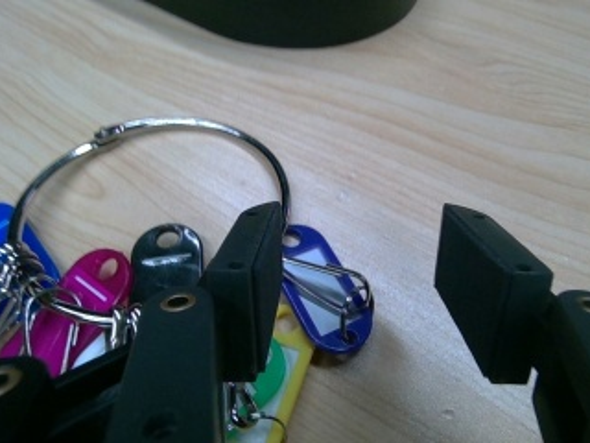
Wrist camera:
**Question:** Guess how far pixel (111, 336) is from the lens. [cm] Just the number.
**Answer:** 10.7

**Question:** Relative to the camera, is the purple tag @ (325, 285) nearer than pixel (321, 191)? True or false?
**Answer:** True.

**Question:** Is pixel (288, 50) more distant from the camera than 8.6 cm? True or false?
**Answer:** True.

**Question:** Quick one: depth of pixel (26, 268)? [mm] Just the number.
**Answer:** 117

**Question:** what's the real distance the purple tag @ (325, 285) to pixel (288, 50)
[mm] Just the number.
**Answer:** 120

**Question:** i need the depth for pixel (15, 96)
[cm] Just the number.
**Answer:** 17.1

